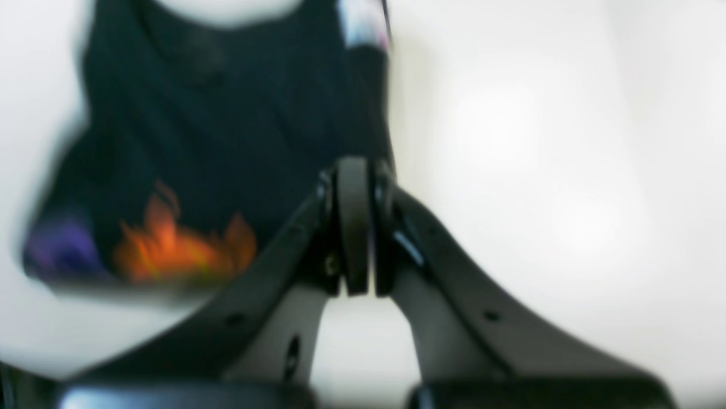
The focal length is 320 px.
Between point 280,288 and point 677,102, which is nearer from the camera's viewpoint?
point 280,288

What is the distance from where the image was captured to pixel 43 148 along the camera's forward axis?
222 mm

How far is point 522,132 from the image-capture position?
7.96 inches

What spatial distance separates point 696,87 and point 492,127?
137 mm

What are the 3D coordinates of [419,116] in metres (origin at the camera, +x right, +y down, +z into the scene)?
(0.037, -0.058, 0.210)

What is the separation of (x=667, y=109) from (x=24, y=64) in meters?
0.456

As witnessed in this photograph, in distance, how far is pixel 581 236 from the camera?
0.184 m

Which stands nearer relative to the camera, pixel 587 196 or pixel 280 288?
pixel 280 288

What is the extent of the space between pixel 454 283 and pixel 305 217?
0.044 metres

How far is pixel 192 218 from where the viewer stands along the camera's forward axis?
196 mm

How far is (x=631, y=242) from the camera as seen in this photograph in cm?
18.1

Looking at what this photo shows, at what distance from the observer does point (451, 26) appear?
230 millimetres

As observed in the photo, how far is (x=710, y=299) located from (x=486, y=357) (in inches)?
8.42

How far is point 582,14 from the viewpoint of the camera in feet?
0.738

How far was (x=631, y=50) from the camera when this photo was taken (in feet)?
0.702

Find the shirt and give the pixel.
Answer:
(225, 129)

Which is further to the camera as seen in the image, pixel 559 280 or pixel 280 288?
pixel 559 280

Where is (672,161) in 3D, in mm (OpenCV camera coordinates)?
(188, -26, 192)
